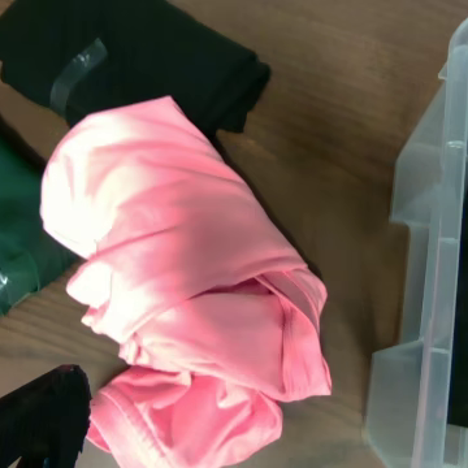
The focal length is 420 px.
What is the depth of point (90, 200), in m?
0.26
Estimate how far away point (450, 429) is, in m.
0.30
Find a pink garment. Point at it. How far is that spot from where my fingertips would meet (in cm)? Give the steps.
Where the fingertips would meet: at (277, 384), depth ~ 9.5 cm
Pink garment: at (195, 284), depth ~ 24.6 cm
Ahead = object depth - fingertip depth = 24.6 - 9.5 = 15.1 cm
Right of the fingertips ~ -4.9 cm
Down from the fingertips ~ -0.5 cm
Total distance = sqrt(ahead**2 + right**2 + down**2) = sqrt(15.1**2 + (-4.9)**2 + (-0.5)**2) = 15.9 cm
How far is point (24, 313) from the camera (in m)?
0.29
